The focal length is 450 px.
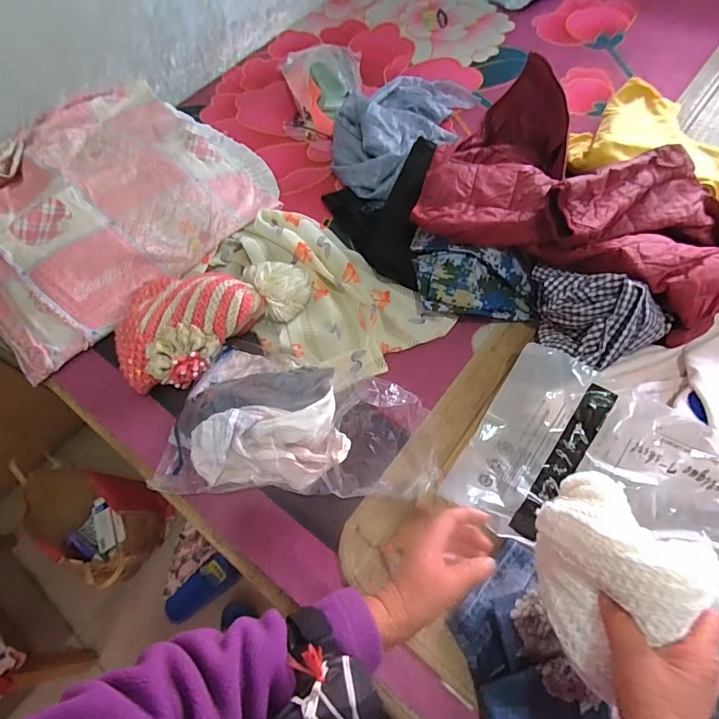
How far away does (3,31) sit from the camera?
760 mm

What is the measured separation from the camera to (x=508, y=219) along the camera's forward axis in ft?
2.199

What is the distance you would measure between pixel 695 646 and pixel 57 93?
120.0cm

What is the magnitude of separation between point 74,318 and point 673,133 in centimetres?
114.9

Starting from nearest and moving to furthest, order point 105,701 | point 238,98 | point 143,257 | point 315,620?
point 105,701 < point 315,620 < point 143,257 < point 238,98

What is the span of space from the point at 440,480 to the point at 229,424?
11.58 inches

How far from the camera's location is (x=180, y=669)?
1.002 ft

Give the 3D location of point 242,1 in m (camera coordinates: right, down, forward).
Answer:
(-0.271, -0.825, 1.039)

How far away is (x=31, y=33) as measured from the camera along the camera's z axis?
788 mm

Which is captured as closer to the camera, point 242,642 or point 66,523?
point 242,642

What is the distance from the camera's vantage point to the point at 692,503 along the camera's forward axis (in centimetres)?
56.5

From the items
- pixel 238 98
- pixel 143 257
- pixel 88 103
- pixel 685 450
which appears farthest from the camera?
pixel 238 98

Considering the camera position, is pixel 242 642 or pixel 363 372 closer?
pixel 242 642

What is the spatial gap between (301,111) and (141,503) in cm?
103.3

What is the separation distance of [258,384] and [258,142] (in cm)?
63.6

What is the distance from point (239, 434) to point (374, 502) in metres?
0.206

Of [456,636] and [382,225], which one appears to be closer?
[456,636]

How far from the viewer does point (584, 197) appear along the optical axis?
642mm

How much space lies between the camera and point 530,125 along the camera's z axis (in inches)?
35.42

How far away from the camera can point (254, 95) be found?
1045mm

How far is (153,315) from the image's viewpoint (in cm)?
66.3

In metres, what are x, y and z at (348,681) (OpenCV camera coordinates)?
(-0.008, 0.228, 0.320)

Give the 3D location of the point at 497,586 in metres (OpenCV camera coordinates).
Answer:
(0.167, 0.274, 0.542)
